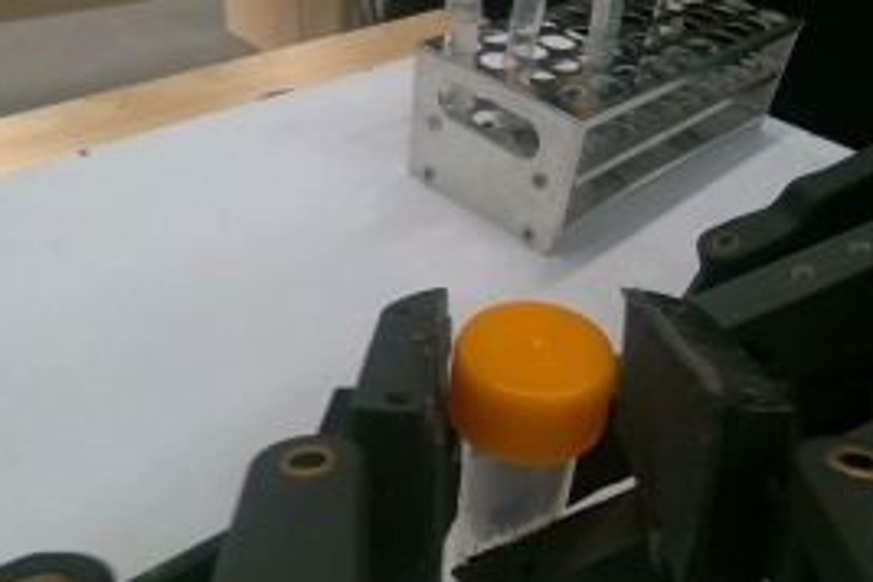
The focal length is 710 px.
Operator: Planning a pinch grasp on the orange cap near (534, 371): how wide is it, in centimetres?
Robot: 2.1 centimetres
